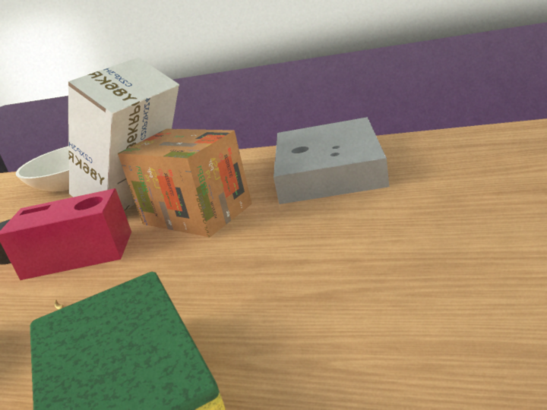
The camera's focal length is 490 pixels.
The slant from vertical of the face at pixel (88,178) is 0 deg.
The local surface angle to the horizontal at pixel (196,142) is 0 deg.
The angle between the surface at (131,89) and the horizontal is 32 deg.
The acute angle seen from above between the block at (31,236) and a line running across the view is 4 deg.
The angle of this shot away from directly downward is 64 deg.
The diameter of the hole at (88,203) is 0.02 m.
